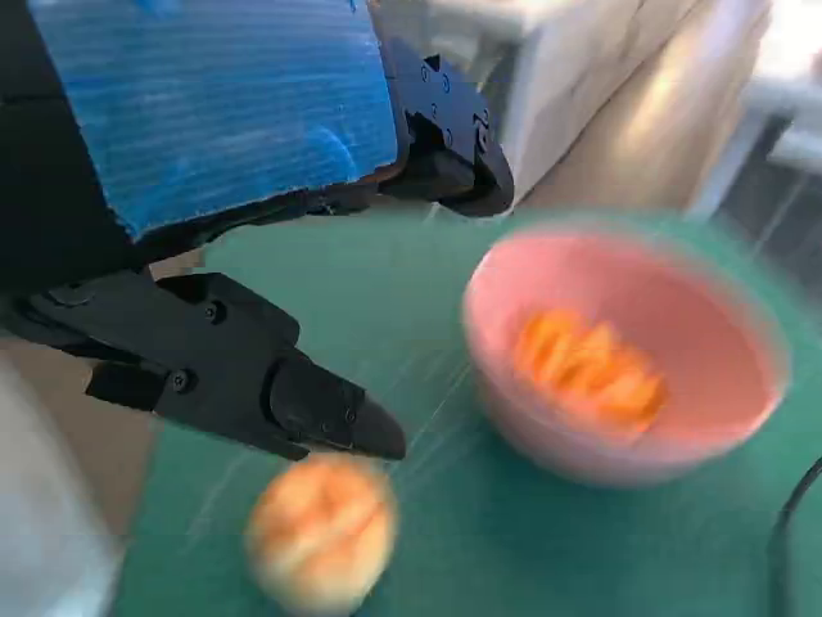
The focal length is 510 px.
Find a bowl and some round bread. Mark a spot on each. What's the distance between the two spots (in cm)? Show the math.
Bowl: at (707, 341), depth ≈ 33.9 cm
Round bread: at (323, 532), depth ≈ 24.9 cm
Difference in the image plane ≈ 26.0 cm
Depth difference = 33.9 − 24.9 = 9.0 cm
Distance = √(difference in the image plane² + depth difference²) = √(26.0² + 9.0²) = 27.5 cm
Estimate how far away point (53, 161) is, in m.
0.050
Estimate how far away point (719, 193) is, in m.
1.083
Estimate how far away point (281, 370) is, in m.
0.094
